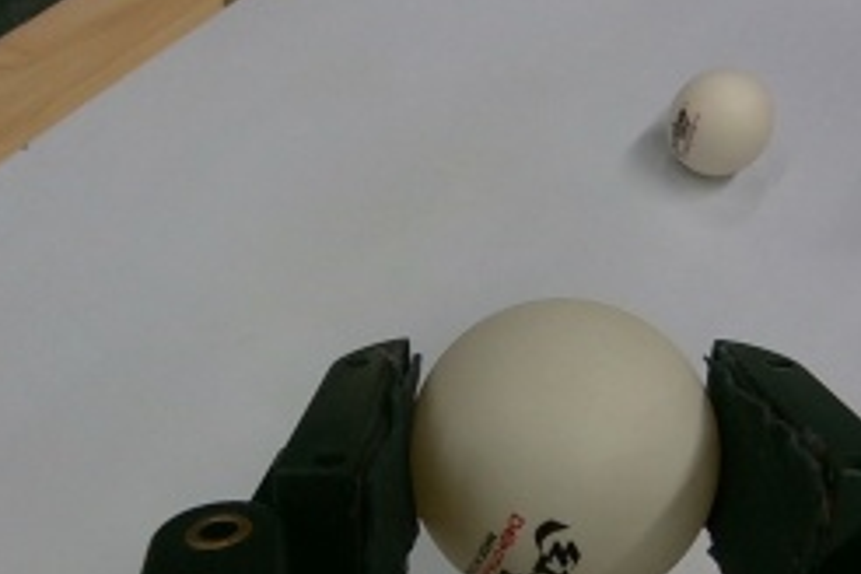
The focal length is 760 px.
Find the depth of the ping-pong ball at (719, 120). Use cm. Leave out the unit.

28.1

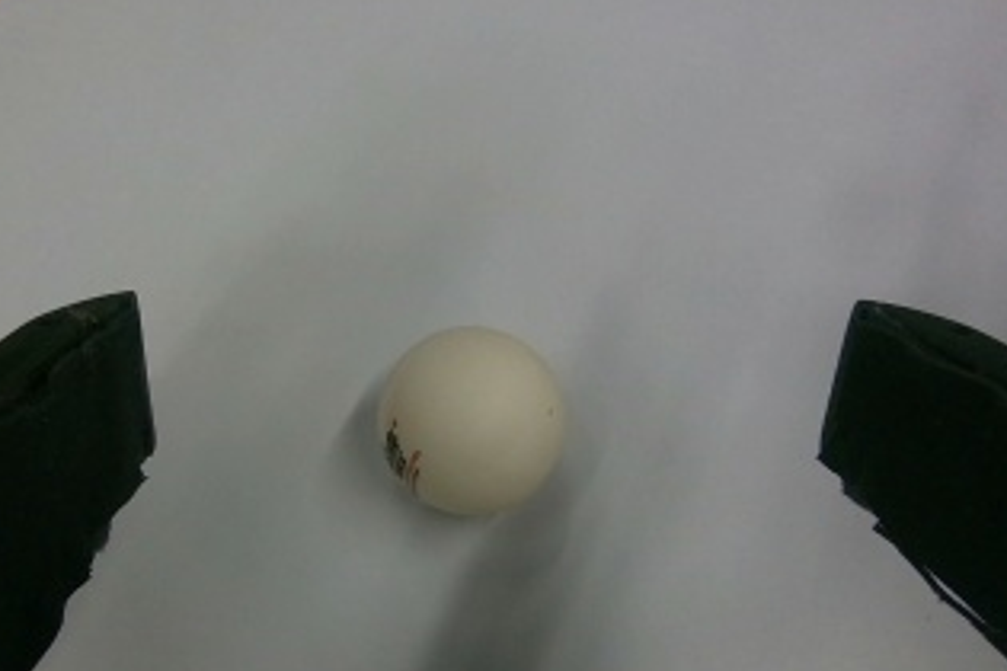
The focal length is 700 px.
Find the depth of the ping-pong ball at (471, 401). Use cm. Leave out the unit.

13.4

